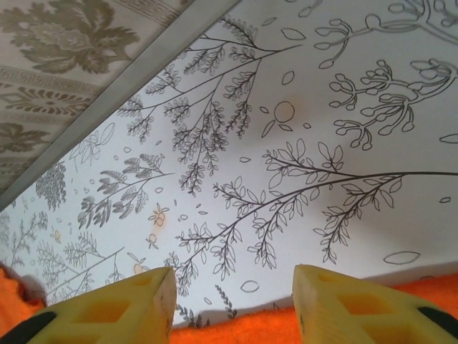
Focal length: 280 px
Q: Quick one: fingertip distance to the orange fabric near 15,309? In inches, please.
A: My estimate: 12.5 in.
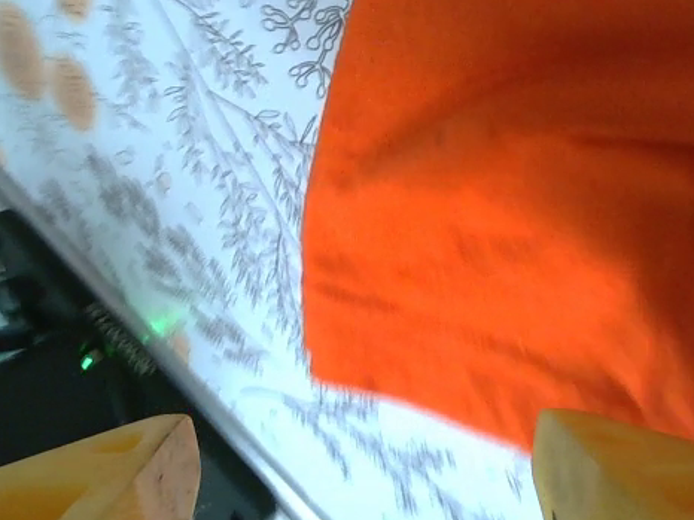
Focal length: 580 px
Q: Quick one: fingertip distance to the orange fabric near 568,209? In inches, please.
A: My estimate: 2.3 in.
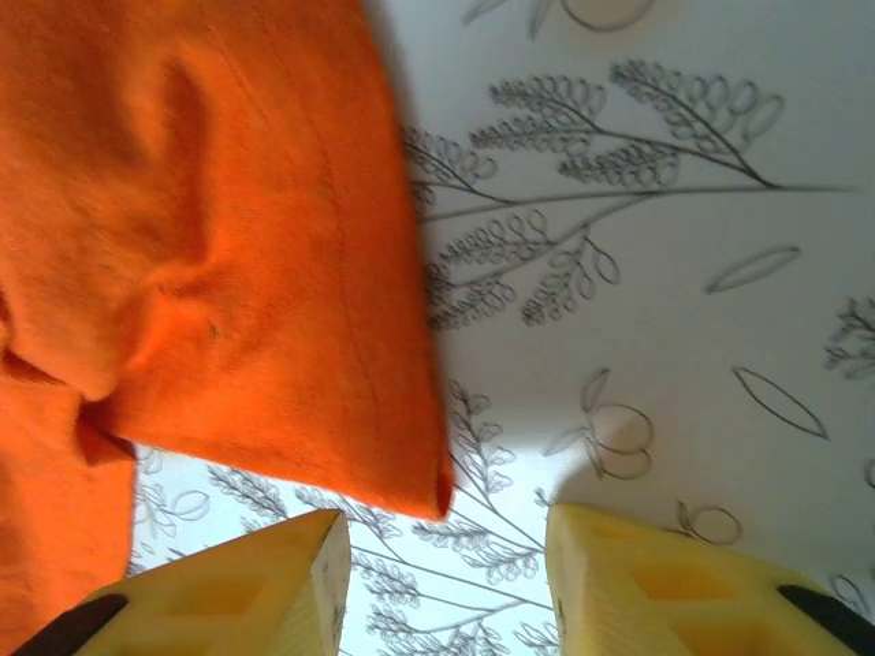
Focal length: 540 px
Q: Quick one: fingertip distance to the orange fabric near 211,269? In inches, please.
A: My estimate: 2.6 in.
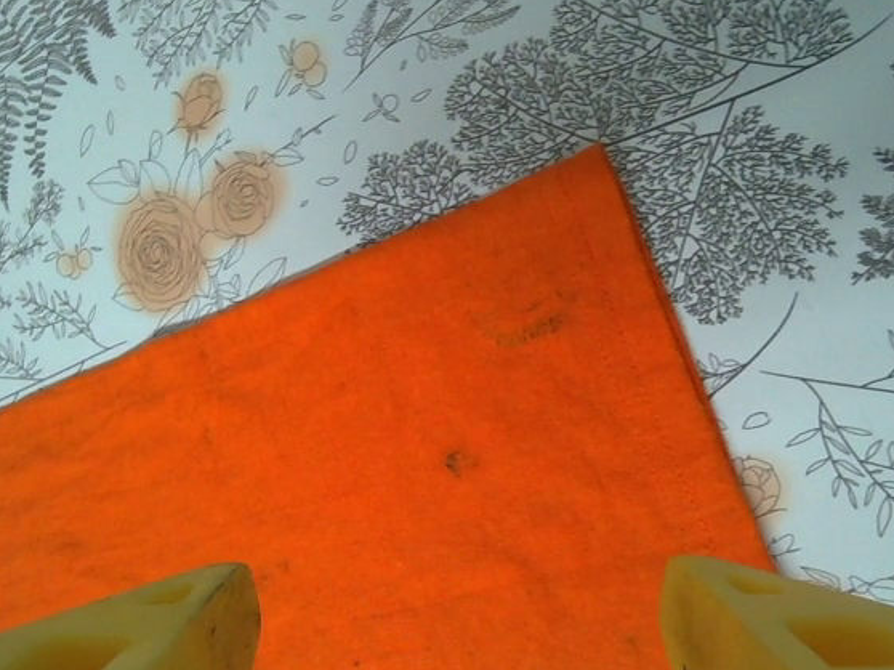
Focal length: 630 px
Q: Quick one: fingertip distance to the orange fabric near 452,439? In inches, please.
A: My estimate: 4.1 in.
